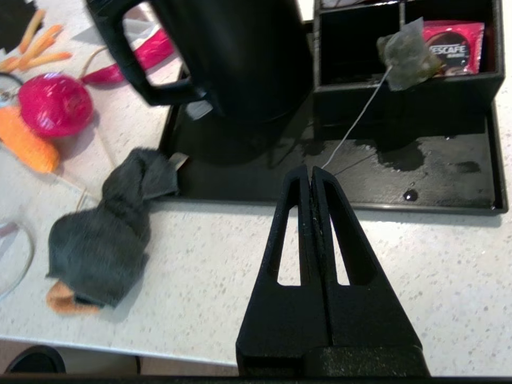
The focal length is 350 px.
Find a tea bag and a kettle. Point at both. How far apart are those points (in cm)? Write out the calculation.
Tea bag: pixel (406, 56), depth ~ 28.0 cm
Kettle: pixel (240, 40), depth ~ 30.2 cm
Gap in the image plane ~ 14.0 cm
Depth gap = 30.2 - 28.0 = 2.2 cm
Straight-line distance = sqrt(gap in the image plane**2 + depth gap**2) = sqrt(14.0**2 + 2.2**2) = 14.2 cm
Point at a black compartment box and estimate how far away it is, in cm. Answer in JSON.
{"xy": [448, 97], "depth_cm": 31.8}
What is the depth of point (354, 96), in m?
0.325
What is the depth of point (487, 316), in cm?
29.0
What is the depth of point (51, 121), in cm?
40.3
